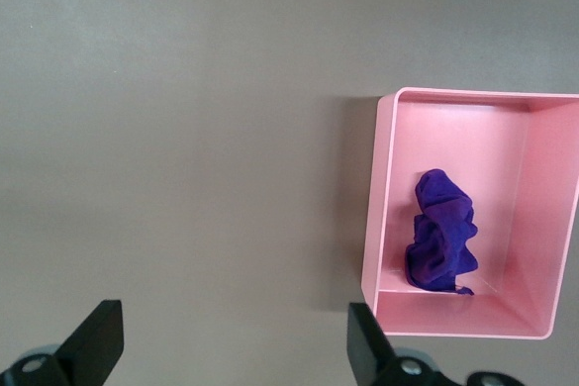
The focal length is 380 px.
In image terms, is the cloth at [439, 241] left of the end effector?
no
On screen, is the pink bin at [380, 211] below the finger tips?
No.
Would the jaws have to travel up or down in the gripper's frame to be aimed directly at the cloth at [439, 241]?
To aim directly at the cloth at [439, 241], the end effector must shift, in its own frame, down.
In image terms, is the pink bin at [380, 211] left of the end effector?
no
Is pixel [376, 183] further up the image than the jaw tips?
Yes.
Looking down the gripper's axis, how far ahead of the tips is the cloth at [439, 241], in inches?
13.4 inches or so.
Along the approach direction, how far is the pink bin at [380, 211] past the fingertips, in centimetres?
Close to 33.3 centimetres.
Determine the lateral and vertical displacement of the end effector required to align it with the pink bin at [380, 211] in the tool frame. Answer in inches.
The gripper should go 6.5 inches right and 1.2 inches down.
